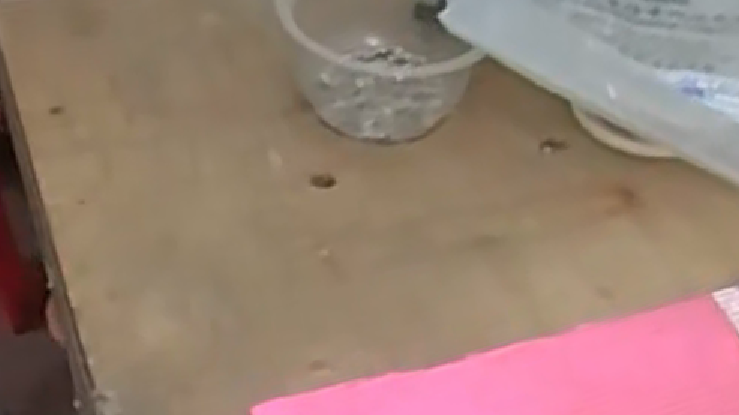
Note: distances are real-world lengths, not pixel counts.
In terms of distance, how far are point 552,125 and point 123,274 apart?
0.813 feet

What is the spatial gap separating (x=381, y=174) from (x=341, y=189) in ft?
0.08

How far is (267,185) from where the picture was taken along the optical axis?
0.58m

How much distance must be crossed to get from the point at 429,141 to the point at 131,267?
17.6 cm

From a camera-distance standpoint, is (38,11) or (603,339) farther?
(38,11)

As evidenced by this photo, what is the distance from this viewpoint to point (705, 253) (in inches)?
22.69

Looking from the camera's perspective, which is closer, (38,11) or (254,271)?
(254,271)

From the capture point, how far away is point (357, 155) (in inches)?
24.09

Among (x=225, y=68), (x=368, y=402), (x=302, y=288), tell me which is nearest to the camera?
(x=368, y=402)

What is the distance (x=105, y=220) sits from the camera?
556 mm

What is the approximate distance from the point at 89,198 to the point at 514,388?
0.23 meters

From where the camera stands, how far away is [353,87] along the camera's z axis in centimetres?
63.6

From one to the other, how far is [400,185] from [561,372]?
0.449 feet

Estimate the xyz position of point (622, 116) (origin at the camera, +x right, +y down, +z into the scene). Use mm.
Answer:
(124, -45, 584)

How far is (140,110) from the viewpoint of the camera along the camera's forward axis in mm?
617

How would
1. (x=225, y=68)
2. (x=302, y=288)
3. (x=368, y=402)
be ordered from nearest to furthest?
1. (x=368, y=402)
2. (x=302, y=288)
3. (x=225, y=68)

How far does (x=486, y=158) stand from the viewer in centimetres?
61.3

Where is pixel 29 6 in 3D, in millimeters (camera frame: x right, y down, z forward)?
(-200, -118, 680)

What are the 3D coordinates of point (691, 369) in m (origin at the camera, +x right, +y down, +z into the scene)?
(0.140, 0.071, 0.520)

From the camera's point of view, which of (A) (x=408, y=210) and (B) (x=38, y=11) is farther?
(B) (x=38, y=11)

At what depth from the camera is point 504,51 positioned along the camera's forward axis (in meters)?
0.57

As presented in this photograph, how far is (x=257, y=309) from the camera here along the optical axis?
530mm

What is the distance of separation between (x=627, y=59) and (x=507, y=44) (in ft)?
0.25
